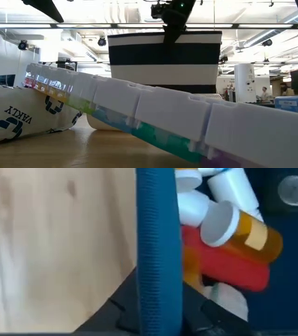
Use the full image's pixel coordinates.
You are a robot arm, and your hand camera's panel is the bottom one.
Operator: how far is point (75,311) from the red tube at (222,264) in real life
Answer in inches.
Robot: 6.3 in or so.
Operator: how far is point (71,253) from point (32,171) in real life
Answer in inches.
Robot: 3.8 in or so.
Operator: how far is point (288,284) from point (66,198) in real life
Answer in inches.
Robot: 10.4 in or so.
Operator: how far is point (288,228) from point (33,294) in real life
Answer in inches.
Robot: 11.5 in or so.
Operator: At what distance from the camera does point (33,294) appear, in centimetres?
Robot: The camera is 27.0 cm from point (33,294).
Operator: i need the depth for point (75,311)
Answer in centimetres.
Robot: Close to 28.3 cm.
